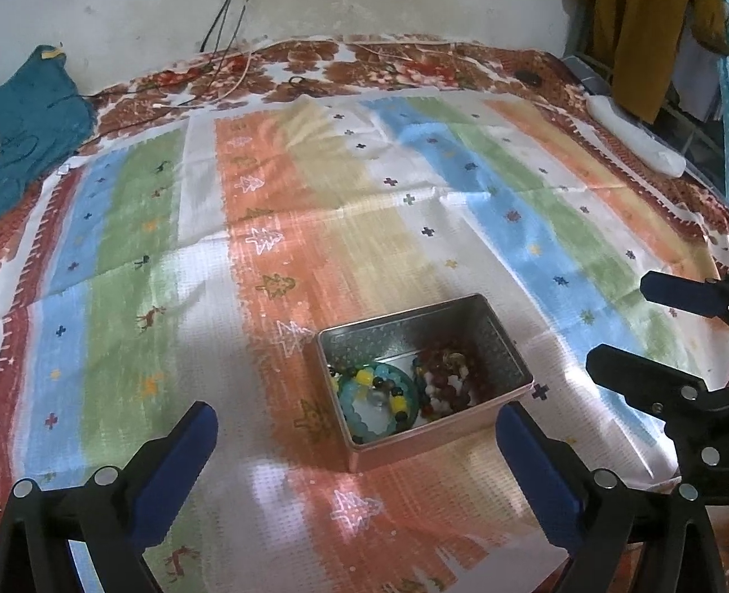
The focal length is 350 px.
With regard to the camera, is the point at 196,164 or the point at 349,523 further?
the point at 196,164

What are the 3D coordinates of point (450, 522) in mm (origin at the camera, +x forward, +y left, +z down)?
(208, -64, 164)

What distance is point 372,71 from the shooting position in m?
0.797

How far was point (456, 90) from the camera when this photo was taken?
0.803m

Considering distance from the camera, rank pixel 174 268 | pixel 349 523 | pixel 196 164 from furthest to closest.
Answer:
pixel 196 164 > pixel 174 268 > pixel 349 523

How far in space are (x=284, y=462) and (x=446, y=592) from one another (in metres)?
0.153

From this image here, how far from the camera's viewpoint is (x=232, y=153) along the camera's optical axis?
1.675ft

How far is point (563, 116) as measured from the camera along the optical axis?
0.811 meters

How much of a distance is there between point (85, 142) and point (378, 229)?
76.0cm

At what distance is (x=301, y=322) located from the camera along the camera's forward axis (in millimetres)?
328

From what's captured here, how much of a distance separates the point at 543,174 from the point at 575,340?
37.3 cm

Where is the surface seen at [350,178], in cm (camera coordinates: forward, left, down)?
(47.8, 1.9, -17.0)

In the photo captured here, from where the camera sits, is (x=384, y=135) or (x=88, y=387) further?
(x=384, y=135)

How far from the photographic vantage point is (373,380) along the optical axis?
28.3cm

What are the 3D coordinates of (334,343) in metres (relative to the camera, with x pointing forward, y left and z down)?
(0.259, 0.023, 0.035)

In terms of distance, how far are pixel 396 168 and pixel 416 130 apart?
0.164 m

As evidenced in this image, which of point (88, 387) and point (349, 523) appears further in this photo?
point (88, 387)

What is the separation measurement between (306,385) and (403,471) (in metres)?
0.109

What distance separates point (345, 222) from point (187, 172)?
0.937 ft

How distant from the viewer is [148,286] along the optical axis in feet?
1.078

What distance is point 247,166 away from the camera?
0.491 meters

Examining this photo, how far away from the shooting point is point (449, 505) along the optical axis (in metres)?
0.218

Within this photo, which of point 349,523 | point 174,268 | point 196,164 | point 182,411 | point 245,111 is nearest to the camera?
point 349,523
